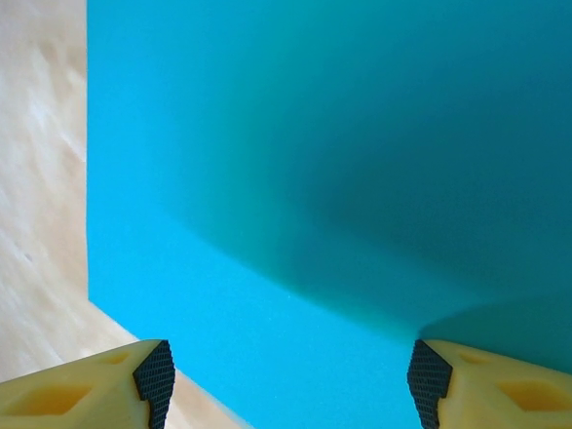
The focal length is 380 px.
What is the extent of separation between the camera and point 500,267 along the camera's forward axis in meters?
0.077

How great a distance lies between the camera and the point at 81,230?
15.7 centimetres

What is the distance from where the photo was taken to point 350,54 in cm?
8.1

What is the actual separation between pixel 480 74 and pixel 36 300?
22.1 centimetres

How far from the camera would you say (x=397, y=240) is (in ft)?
0.284

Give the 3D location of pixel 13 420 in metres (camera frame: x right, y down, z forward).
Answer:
(-0.041, 0.031, 0.059)

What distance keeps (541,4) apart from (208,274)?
106 millimetres

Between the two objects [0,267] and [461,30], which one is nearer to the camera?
[461,30]

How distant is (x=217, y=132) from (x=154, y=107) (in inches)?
0.99

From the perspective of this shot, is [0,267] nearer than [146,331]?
No

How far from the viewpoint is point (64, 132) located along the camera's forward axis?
0.144 meters

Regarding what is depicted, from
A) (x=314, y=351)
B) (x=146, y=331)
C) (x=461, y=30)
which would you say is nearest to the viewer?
(x=461, y=30)

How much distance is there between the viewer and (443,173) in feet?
0.255

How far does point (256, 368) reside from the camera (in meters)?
0.123

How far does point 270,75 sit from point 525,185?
0.198 ft

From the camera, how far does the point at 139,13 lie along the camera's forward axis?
0.109m

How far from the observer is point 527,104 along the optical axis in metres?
0.067

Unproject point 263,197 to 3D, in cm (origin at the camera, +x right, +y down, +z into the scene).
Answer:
(-0.6, -0.5, 10.3)

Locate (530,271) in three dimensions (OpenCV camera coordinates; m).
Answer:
(0.048, 0.011, 0.074)

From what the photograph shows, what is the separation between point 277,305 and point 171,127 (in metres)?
0.061

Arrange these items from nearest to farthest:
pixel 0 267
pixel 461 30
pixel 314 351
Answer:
pixel 461 30 → pixel 314 351 → pixel 0 267

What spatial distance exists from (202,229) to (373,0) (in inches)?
3.05

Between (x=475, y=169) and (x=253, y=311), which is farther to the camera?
(x=253, y=311)
